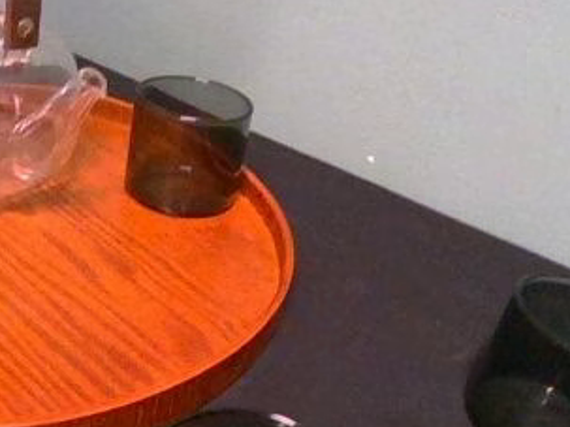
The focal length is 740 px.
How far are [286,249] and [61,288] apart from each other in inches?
4.59

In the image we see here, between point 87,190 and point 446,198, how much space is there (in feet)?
0.817

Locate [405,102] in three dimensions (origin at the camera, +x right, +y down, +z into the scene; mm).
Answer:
(82, -75, 524)

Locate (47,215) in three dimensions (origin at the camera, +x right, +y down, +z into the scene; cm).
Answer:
(-12.6, 0.1, 38.8)

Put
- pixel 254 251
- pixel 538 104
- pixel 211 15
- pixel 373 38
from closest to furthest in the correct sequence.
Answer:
pixel 254 251, pixel 538 104, pixel 373 38, pixel 211 15

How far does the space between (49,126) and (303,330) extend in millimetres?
158

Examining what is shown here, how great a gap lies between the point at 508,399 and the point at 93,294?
7.34 inches

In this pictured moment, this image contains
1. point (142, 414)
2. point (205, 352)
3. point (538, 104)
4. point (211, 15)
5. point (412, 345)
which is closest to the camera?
point (142, 414)

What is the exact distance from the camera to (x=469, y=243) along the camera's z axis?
1.584 ft

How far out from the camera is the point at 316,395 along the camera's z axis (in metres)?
0.313

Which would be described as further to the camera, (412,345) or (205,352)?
(412,345)

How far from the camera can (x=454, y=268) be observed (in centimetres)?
44.8

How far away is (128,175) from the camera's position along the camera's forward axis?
42.5 centimetres

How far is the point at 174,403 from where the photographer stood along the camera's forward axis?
10.77 inches

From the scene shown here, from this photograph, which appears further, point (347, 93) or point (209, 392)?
point (347, 93)

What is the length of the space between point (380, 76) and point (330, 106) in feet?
0.147

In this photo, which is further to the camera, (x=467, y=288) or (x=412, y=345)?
(x=467, y=288)

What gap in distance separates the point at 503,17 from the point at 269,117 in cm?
18.5

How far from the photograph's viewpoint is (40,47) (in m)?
0.374

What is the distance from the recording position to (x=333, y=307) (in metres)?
0.379

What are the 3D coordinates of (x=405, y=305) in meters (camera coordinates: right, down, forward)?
(0.063, 0.049, 0.397)

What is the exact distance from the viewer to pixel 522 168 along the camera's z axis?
0.496 m

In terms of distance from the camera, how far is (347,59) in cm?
53.7
